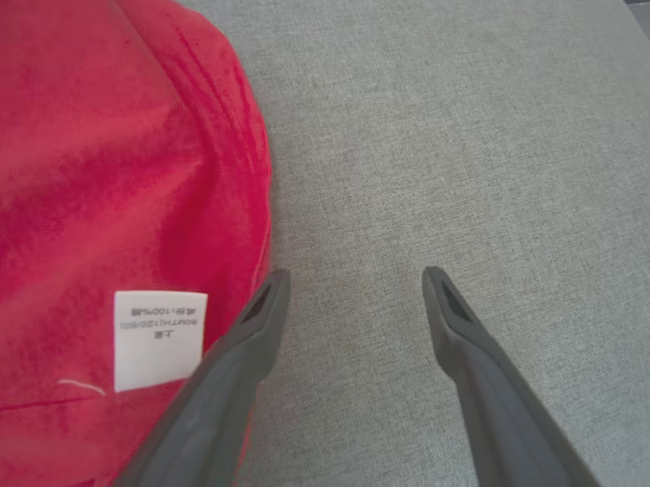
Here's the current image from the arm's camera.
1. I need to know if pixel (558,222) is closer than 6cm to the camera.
no
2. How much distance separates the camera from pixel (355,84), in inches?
6.7in
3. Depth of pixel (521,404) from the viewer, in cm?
5.8cm
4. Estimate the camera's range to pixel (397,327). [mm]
141mm
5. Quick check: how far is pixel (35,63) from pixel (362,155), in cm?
11.9cm
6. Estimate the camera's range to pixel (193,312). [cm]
11.7cm
